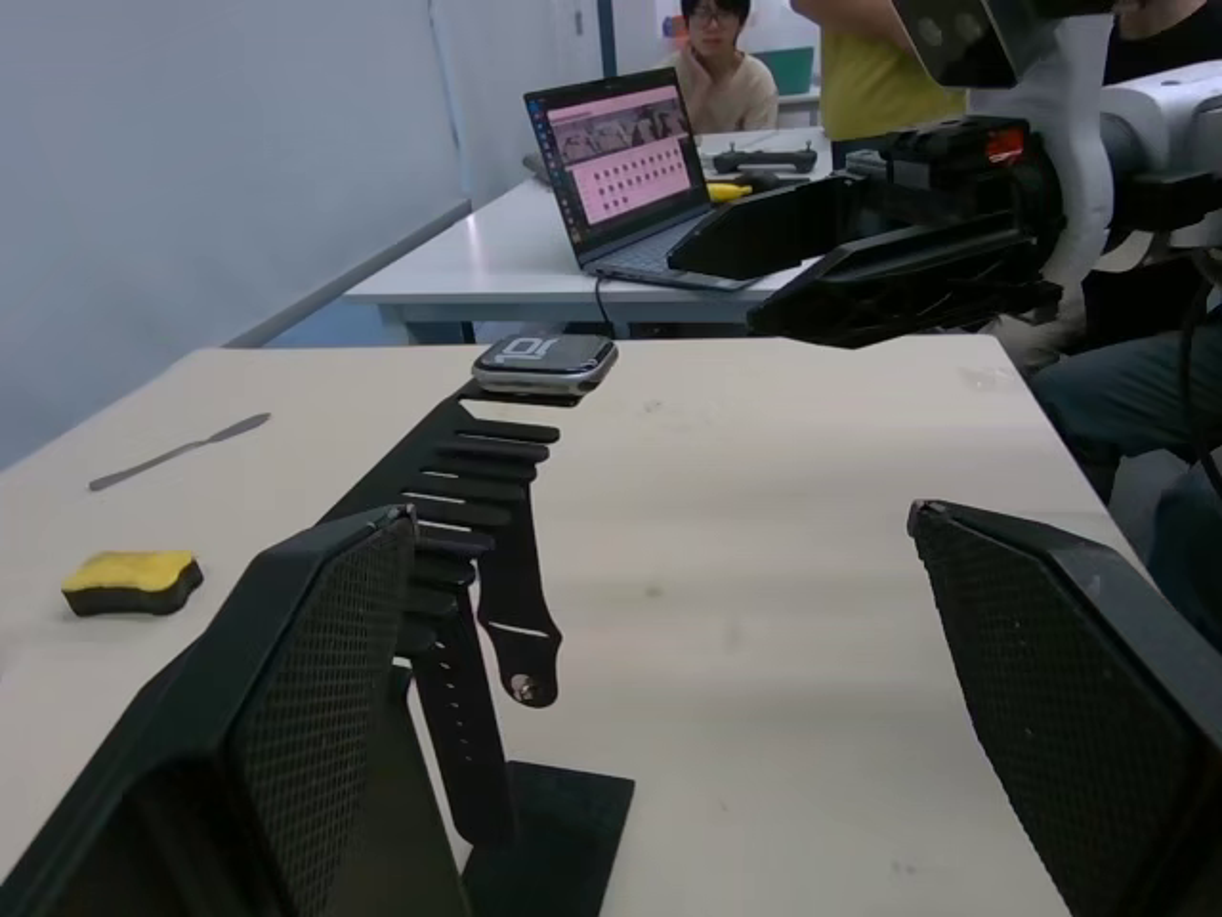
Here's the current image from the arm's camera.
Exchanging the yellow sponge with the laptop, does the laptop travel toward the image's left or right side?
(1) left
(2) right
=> (1) left
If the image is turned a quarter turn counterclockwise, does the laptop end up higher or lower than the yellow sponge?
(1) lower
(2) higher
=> (2) higher
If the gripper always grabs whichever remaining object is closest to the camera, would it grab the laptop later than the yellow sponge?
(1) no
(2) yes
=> (2) yes
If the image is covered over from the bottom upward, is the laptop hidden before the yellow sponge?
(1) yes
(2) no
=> (2) no
